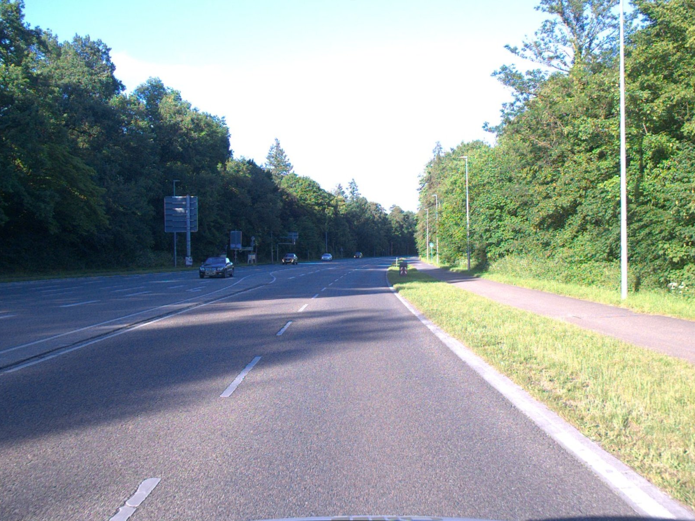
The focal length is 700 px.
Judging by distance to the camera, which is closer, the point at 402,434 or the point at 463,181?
the point at 402,434

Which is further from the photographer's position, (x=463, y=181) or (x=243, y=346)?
(x=463, y=181)

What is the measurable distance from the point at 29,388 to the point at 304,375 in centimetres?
336

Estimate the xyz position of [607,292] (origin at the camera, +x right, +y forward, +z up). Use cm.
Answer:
(818, 2202, -97)

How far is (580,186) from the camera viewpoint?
32.4 meters

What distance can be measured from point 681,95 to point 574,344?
1298cm

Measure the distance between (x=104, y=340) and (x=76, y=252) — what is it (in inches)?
1883

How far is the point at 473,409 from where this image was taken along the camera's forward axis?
288 inches

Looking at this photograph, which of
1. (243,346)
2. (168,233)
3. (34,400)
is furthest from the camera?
(168,233)

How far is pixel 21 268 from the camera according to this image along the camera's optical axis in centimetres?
4697

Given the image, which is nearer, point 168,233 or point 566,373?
point 566,373

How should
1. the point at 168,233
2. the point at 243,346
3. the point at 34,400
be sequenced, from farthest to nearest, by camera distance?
the point at 168,233 → the point at 243,346 → the point at 34,400

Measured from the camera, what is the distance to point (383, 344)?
12.6 m

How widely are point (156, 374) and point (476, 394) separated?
4.15 m

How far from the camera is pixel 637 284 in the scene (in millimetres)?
22529

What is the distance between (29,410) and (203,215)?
73.4 metres

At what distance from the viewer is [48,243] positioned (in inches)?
1935

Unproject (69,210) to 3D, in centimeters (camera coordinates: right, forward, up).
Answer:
(-1874, 4738, 319)

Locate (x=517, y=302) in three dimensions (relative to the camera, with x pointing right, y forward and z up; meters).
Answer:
(5.69, 23.41, -1.35)

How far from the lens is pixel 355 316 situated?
18357 mm

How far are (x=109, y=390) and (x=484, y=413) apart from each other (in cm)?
426

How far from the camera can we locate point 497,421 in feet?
22.3

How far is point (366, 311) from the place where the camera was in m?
20.0
